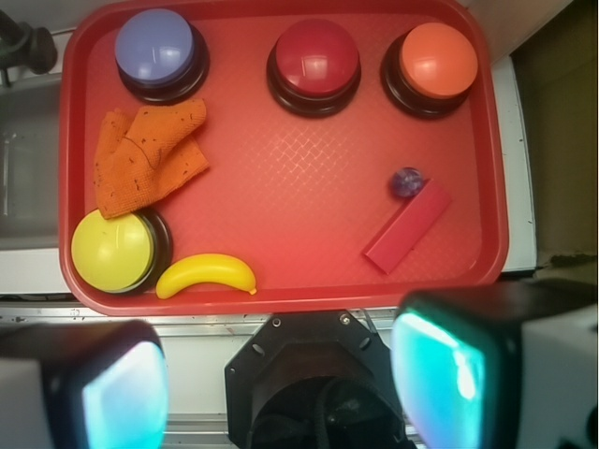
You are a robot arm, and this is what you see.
In the actual world, the purple ball near (406, 181) is how far from the spot at pixel (454, 19)? about 17.5 cm
Would the purple ball near (406, 181) be more than 10 cm from the camera in this shot? Yes or no? yes
What distance separates the spot at pixel (548, 119) from the camera? about 26.5 cm
Tell me the distance from the viewpoint to the spot at pixel (182, 24). about 25.9 cm
Could you check if the spot at pixel (384, 376) is closer to the camera than 10 cm? Yes or no? no
What's the front-to-back distance from the spot at pixel (347, 77) to the spot at pixel (56, 123), relative to the camera? about 3.8 cm
What's the distance between the spot at pixel (384, 376) and the spot at pixel (347, 77)? about 25.9 cm
